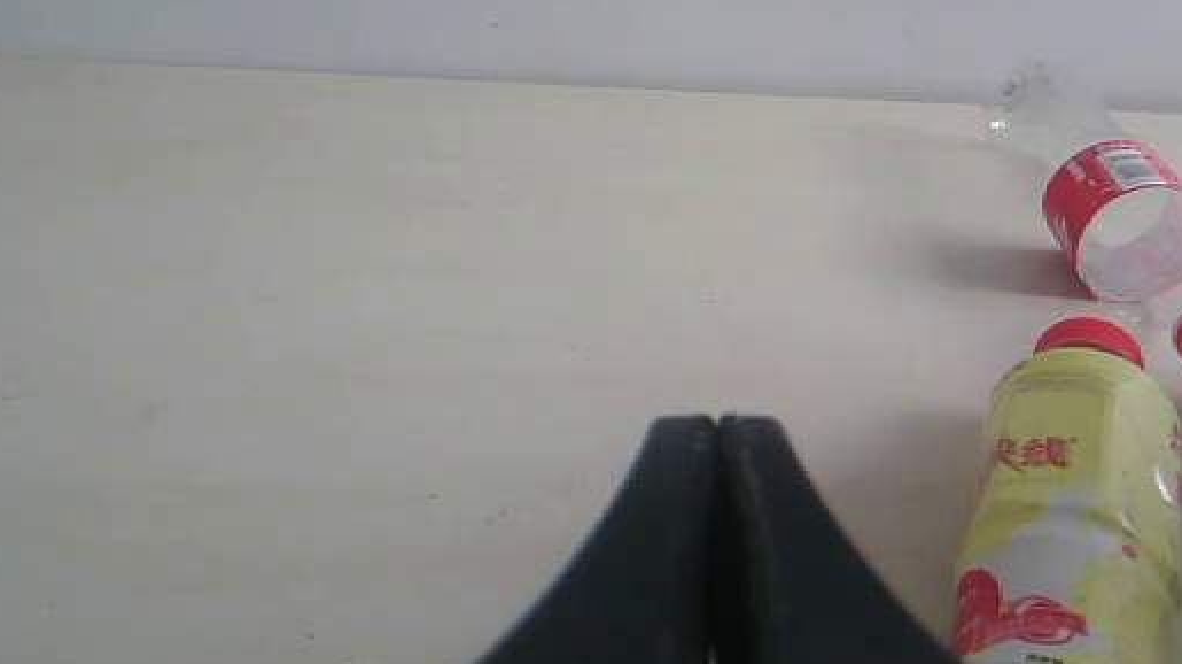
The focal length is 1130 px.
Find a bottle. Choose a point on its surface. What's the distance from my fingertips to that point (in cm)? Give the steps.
Where the fingertips would meet: pixel (729, 501), depth ≈ 12.0 cm
Bottle: pixel (1072, 543), depth ≈ 31.1 cm
Ahead = object depth - fingertip depth = 31.1 - 12.0 = 19.1 cm
Right of the fingertips ≈ 9.6 cm
Down from the fingertips ≈ 6.2 cm
Total distance = sqrt(ahead^2 + right^2 + down^2) = sqrt(19.1^2 + 9.6^2 + 6.2^2) = 22.3 cm
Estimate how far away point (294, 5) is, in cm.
64.6
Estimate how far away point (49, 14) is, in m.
0.63
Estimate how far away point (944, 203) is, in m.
0.60
